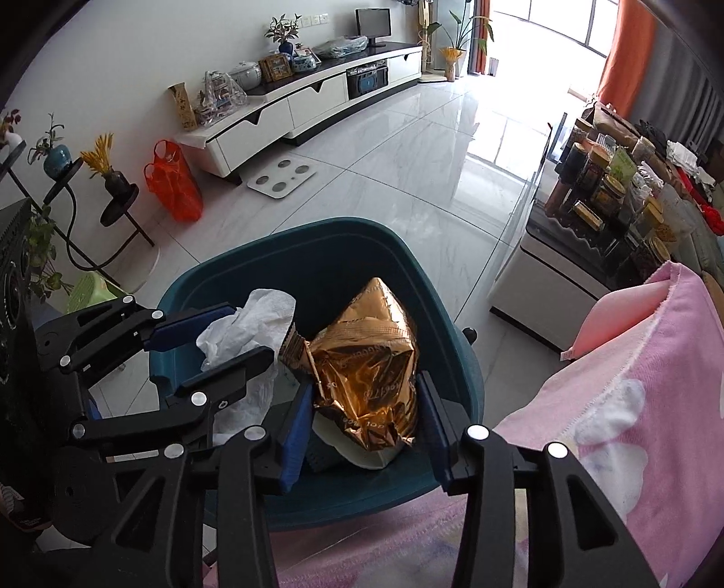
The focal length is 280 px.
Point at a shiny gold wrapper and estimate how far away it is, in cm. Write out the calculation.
Pixel: (363, 360)
Opposite edges: (316, 408), (415, 342)
Span in pixels = √((415 − 316)² + (408 − 342)²) = 119 px
True span ≈ 5.0 cm
Distance = focal length × true span ÷ span in pixels = 280 × 5.0 ÷ 119 = 11.8 cm
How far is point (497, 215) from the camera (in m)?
1.14
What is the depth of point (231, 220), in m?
1.15
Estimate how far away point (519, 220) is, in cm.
113.0
